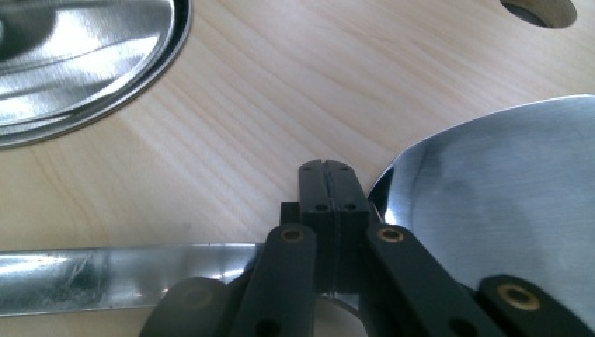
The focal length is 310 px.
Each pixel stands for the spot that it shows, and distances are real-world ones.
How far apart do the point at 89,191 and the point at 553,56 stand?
23.2cm

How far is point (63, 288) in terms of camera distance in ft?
0.24

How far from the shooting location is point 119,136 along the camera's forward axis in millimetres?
119

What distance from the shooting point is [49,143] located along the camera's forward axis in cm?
11.5

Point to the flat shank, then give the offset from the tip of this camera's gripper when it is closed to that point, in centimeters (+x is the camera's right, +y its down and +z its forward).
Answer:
(105, 280), offset (-5.6, 2.1, -3.8)

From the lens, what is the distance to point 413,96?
14.2 cm

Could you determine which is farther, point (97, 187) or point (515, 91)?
point (515, 91)

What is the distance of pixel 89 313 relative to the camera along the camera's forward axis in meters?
0.08

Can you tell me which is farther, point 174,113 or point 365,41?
point 365,41

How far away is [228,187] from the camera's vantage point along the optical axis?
11.4cm

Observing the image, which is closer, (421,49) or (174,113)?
(174,113)

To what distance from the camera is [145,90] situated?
0.13 metres

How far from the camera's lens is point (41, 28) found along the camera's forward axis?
0.13 metres

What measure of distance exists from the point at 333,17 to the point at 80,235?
151mm

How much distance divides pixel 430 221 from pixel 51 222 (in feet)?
0.40

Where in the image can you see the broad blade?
(505, 195)

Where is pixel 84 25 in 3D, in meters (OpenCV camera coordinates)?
(-0.094, -0.063, 0.135)

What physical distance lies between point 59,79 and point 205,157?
2.70 inches

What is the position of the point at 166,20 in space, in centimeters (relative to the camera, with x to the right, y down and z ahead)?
(-6.2, -7.0, 14.3)
